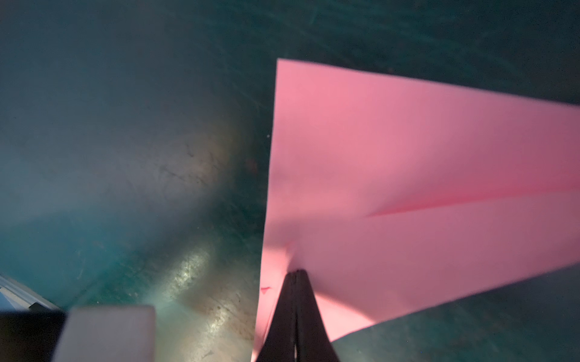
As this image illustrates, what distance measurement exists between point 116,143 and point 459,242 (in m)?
0.154

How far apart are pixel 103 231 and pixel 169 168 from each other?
108 mm

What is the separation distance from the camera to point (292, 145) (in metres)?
0.070

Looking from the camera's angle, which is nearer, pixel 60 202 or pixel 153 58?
pixel 153 58

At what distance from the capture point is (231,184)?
88mm

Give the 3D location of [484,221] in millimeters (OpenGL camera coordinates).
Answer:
(56, -15, -60)

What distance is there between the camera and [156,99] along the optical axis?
84 mm

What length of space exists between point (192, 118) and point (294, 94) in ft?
0.146

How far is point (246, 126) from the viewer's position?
0.074m

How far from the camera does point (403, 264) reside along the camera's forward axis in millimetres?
74

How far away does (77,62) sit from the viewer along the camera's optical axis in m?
0.093

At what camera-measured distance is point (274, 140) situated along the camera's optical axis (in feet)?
0.236

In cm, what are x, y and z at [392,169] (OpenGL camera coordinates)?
(3.1, 0.0, -6.2)

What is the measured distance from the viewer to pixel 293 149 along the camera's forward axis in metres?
0.071

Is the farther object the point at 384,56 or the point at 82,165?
the point at 82,165

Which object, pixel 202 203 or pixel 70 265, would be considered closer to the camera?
pixel 202 203

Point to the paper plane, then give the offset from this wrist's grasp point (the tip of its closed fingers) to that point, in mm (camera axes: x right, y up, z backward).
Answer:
(408, 163), offset (35, 52, 34)

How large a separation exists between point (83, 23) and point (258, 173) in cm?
9.2
